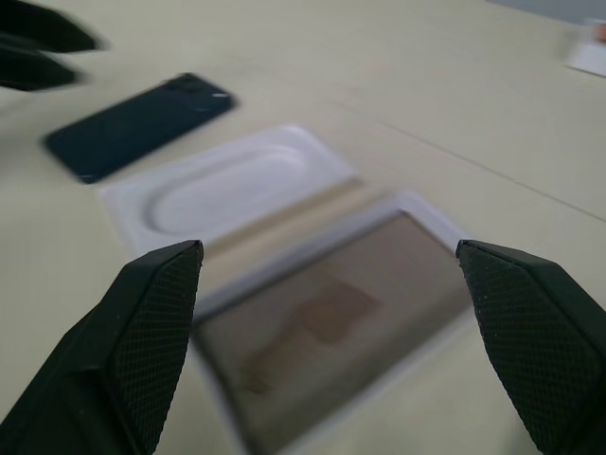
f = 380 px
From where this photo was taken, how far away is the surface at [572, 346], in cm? around 6.1 cm
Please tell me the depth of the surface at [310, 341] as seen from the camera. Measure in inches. around 7.5 in
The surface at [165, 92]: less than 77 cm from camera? yes
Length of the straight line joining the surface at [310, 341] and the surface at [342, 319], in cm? around 2.1 cm
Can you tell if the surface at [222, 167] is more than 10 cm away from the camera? yes
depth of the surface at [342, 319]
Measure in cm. around 20.0 cm
